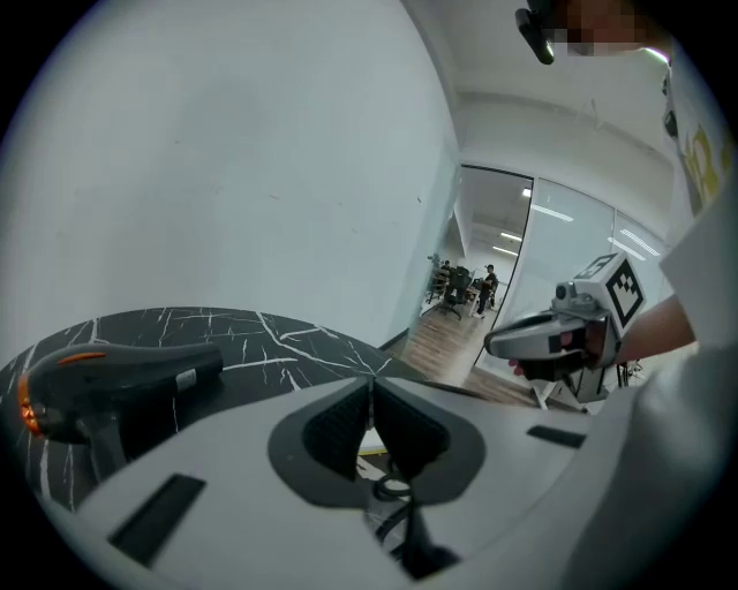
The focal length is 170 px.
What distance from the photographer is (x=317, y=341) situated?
35.5 centimetres

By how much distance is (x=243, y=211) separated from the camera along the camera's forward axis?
0.373m

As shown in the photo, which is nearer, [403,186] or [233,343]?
[233,343]

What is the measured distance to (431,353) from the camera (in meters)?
1.989

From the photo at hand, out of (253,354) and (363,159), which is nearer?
(253,354)

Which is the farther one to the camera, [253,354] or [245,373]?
[253,354]

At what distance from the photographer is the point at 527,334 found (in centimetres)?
12.5

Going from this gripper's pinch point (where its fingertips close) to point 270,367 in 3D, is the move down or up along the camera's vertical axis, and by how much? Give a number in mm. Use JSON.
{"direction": "down", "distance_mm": 60}

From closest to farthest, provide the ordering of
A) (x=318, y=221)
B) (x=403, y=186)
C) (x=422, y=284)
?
(x=318, y=221) → (x=403, y=186) → (x=422, y=284)

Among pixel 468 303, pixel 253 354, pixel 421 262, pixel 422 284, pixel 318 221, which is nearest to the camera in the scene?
pixel 253 354

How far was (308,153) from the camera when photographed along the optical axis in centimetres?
44.5

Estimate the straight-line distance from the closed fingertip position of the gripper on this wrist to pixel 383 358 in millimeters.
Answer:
265

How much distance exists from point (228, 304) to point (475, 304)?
4.514 m

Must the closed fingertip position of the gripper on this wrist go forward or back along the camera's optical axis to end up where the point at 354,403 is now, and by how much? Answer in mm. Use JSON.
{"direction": "back", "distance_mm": 23}

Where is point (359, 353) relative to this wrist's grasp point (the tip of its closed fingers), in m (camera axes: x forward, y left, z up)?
(0.246, 0.029, -0.068)

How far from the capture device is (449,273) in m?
3.812

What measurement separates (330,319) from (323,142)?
0.743 m

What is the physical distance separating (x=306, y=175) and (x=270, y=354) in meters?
0.532

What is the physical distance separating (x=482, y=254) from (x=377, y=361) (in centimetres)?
432.6

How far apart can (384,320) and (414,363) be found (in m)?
0.639

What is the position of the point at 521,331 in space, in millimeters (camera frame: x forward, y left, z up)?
(132, -144, -34)

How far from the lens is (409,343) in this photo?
6.856ft

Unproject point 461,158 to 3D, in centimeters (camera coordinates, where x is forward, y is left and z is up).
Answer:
(161.6, -111.3, 165.6)

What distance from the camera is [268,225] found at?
44.3 centimetres

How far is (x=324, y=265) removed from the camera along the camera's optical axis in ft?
2.263

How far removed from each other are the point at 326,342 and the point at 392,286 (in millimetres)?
1014

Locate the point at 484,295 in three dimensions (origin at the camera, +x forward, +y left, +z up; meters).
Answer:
(3.544, -2.644, 0.006)
